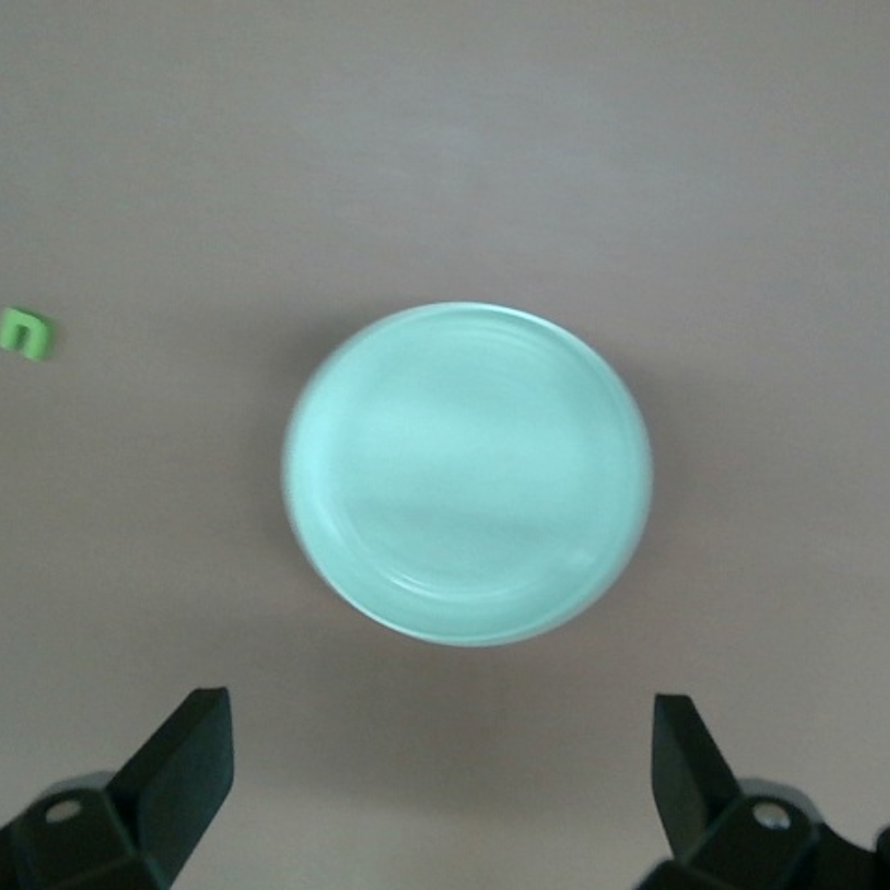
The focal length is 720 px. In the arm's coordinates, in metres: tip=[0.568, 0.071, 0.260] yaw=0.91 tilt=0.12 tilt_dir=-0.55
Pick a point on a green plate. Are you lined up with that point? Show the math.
Green plate: pixel (468, 475)
Going straight down, the gripper lands at: (466, 446)
Gap right in the picture ≈ 0.001 m
Gap up in the picture ≈ -0.017 m
Picture right, in the arm's axes = (cos(yaw), sin(yaw)) = (cos(0.91), sin(0.91)) = (0.614, 0.790)
Picture up, in the arm's axes = (-sin(yaw), cos(yaw)) = (-0.790, 0.614)
Move = gap right * picture right + gap up * picture up = 0.001 * (0.614, 0.790) + (-0.017) * (-0.790, 0.614) = (0.014, -0.010) m
New position = tip + move = (0.568, 0.071) + (0.014, -0.010) = (0.582, 0.061) m
Length of the move = sqrt(0.014^2 + (-0.010)^2) = 0.017 m
Lined up (within 0.02 m)? 0.017 < 0.02, so yes
